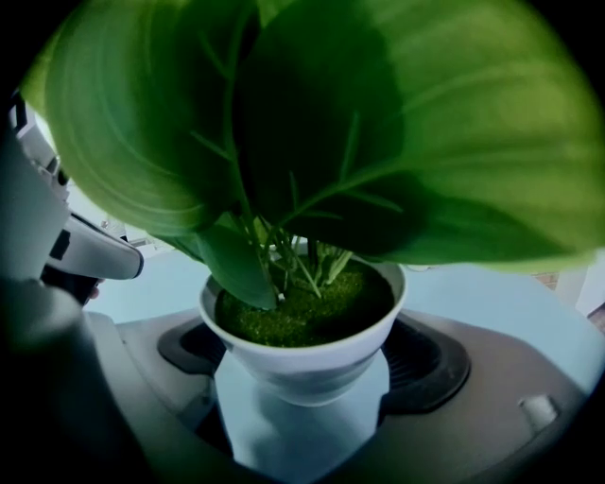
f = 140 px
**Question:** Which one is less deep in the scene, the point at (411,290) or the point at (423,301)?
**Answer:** The point at (423,301)

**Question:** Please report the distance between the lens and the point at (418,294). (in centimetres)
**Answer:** About 16.2 centimetres

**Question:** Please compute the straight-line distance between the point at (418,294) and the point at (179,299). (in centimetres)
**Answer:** About 38.9 centimetres

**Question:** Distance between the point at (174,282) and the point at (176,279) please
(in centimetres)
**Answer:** About 1.7 centimetres

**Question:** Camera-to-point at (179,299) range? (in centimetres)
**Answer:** About 19.7 centimetres

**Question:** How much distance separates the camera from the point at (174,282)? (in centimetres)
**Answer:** About 26.1 centimetres

